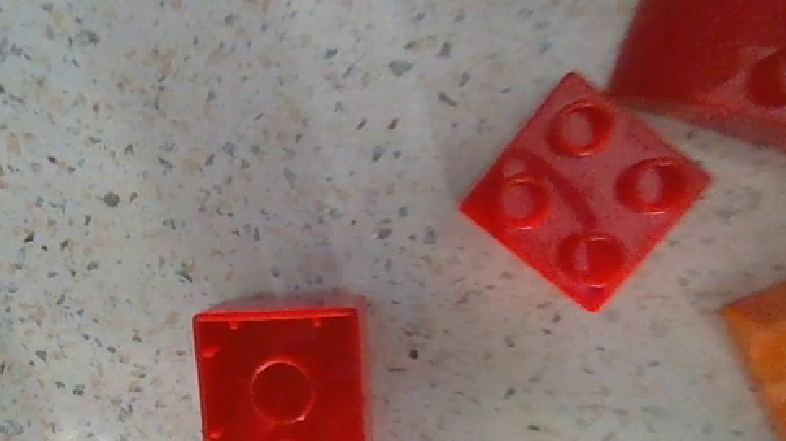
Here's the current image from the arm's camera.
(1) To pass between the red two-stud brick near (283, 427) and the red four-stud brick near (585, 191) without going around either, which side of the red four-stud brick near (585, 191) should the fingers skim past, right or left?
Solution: Left.
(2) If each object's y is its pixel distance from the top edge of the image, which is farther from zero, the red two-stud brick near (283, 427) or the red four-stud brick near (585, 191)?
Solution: The red two-stud brick.
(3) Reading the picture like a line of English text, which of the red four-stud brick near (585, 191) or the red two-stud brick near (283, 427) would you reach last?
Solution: The red four-stud brick.
